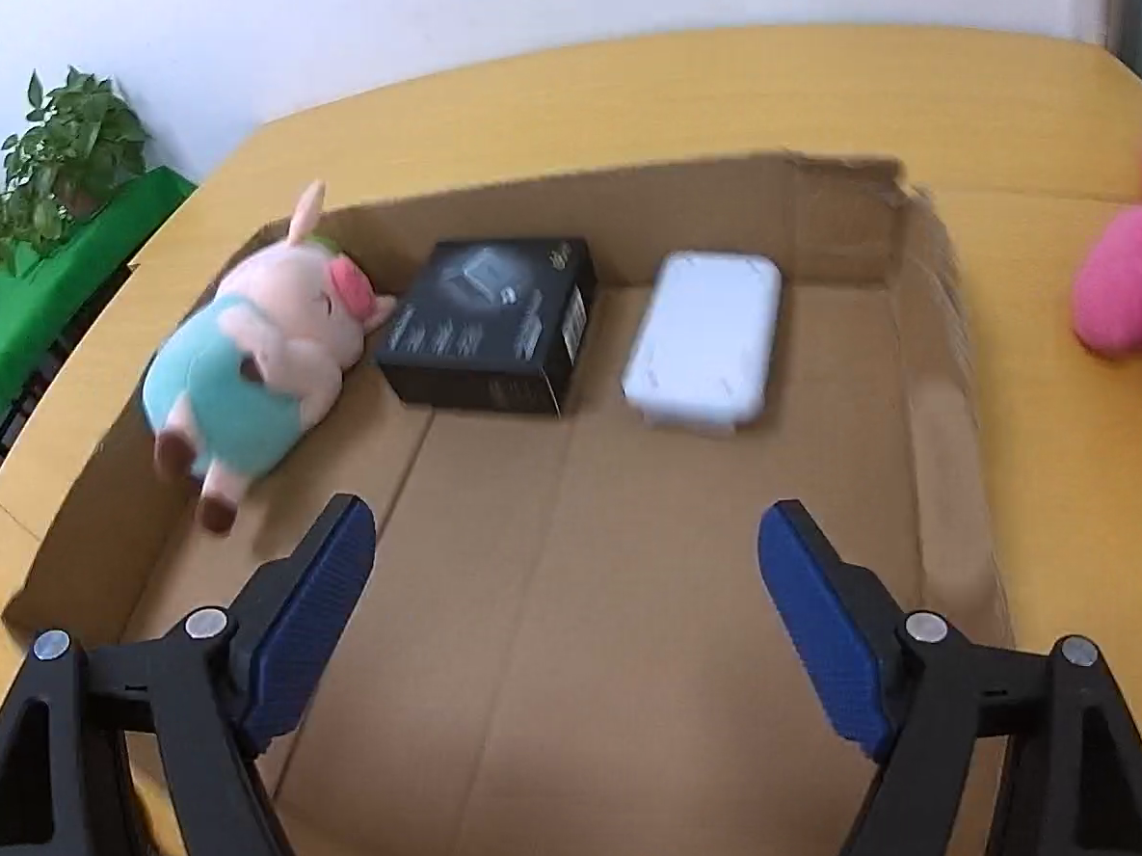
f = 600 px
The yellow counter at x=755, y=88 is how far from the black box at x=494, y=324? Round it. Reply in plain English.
The distance separating the black box at x=494, y=324 and the yellow counter at x=755, y=88 is roughly 16in.
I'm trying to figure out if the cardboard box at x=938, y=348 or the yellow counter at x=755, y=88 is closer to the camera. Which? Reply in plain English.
Between the cardboard box at x=938, y=348 and the yellow counter at x=755, y=88, the one that comes first in depth is the cardboard box.
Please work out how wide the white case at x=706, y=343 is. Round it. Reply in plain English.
The real width of the white case at x=706, y=343 is roughly 3in.
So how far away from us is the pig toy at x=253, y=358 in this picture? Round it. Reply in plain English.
In camera coordinates, the pig toy at x=253, y=358 has a depth of 11in.
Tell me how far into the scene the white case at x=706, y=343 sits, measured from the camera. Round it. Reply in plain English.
Along the camera's viewing axis, the white case at x=706, y=343 is 11in out.
